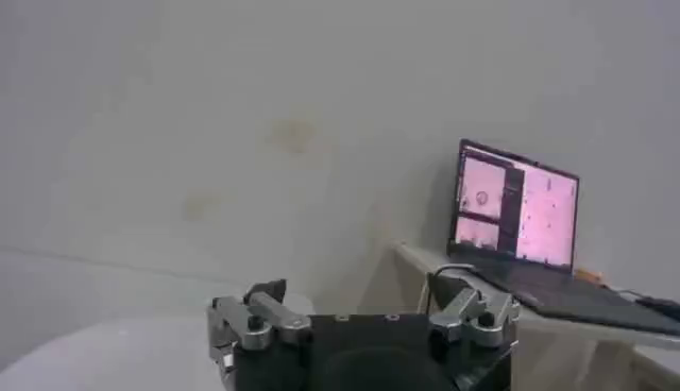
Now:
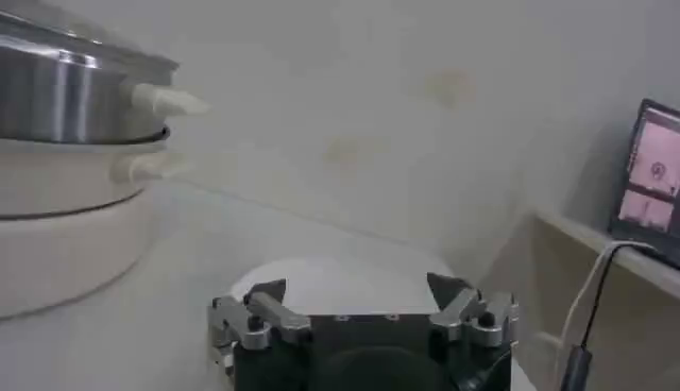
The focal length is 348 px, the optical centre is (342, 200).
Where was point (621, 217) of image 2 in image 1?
[457, 241]
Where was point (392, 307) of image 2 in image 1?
hidden
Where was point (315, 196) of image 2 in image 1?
[174, 249]
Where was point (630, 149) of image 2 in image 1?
[457, 182]
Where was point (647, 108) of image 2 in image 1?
[466, 147]
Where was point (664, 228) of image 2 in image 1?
[494, 247]
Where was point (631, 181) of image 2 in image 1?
[461, 209]
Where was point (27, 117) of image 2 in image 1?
out of view
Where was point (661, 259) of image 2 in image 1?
[479, 276]
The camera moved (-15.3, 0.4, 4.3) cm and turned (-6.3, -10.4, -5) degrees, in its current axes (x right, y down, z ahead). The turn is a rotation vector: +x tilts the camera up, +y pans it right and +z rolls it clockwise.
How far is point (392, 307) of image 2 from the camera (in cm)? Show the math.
Same point in image 1: hidden, so can't triangulate
Depth ≈ 44.9 cm
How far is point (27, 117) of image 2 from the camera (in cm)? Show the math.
Same point in image 1: out of view, so can't triangulate
Depth ≈ 22.5 cm
